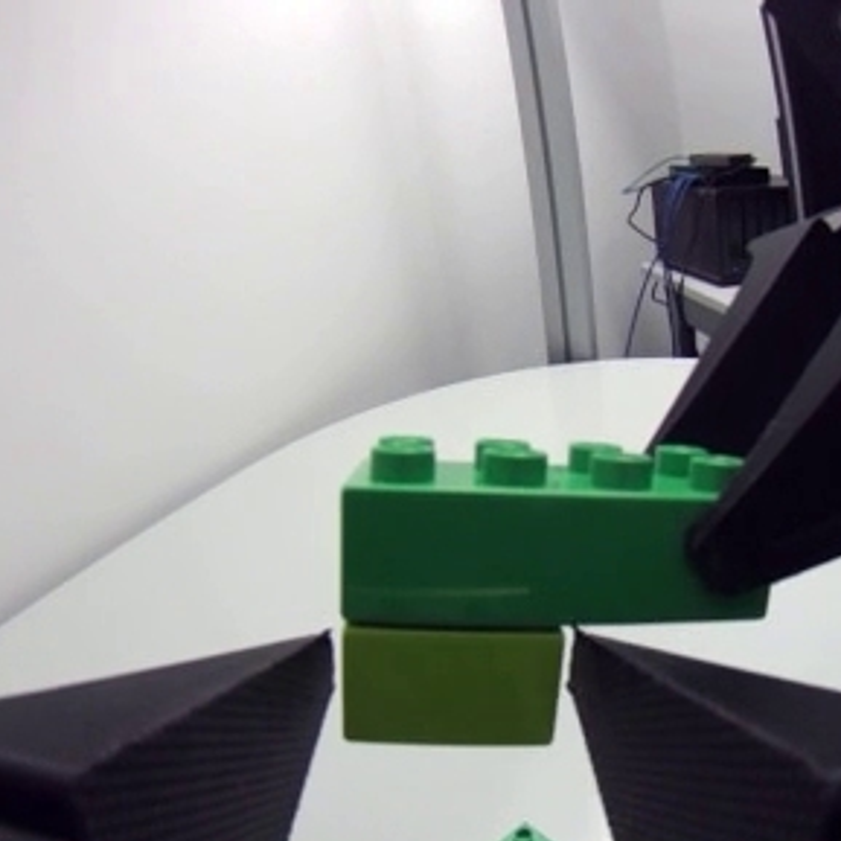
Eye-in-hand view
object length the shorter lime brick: 3 cm
